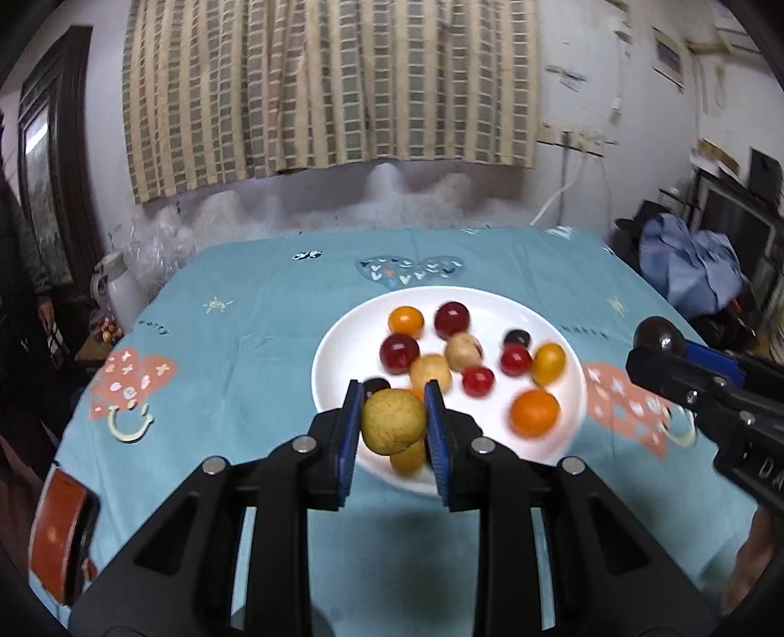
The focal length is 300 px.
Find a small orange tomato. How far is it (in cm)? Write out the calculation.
Pixel: (406, 319)
Endpoints: (388, 317), (423, 324)
Apparent span = sqrt((423 - 388)^2 + (324 - 317)^2) = 36 px
True span ≈ 3.8 cm
Depth = focal length * true span / apparent span = 300 * 3.8 / 36 = 31.7 cm
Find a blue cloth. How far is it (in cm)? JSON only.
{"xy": [393, 562], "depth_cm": 15.1}
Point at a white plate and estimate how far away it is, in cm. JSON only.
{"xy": [347, 355], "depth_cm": 30.0}
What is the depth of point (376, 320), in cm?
33.6
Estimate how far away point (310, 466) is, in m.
0.072
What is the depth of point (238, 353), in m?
0.314
